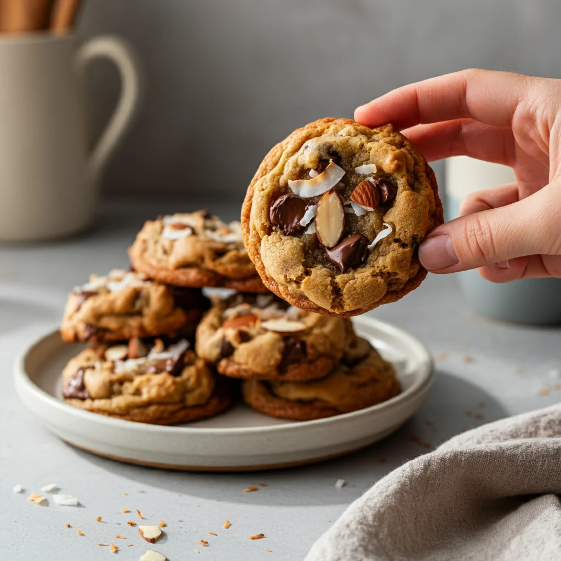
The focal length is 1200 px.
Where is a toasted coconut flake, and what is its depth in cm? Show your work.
Pixel: (318, 182)
Edge pixels: (293, 192), (344, 171)
Span in the image = √((344 - 293)² + (192 - 171)²) = 55 px
Actual span ≈ 2.3 cm
Depth = focal length · actual span / span in the image = 1200 · 2.3 / 55 = 50.2 cm
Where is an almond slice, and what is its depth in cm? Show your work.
Pixel: (330, 218)
Edge pixels: (328, 247), (331, 189)
Span in the image = √((331 - 328)² + (247 - 189)²) = 58 px
Actual span ≈ 2.3 cm
Depth = focal length · actual span / span in the image = 1200 · 2.3 / 58 = 47.6 cm
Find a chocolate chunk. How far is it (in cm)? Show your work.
Pixel: (349, 252)
Edge pixels: (330, 261), (368, 242)
Span in the image = √((368 - 330)² + (261 - 242)²) = 42 px
Actual span ≈ 1.7 cm
Depth = focal length · actual span / span in the image = 1200 · 1.7 / 42 = 48.6 cm
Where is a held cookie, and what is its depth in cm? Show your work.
Pixel: (341, 217)
Edge pixels: (277, 293), (405, 138)
Span in the image = √((405 - 277)² + (293 - 138)²) = 201 px
Actual span ≈ 8.1 cm
Depth = focal length · actual span / span in the image = 1200 · 8.1 / 201 = 48.4 cm
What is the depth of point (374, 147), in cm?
49.1
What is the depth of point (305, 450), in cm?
55.0
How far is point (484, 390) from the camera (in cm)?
66.4
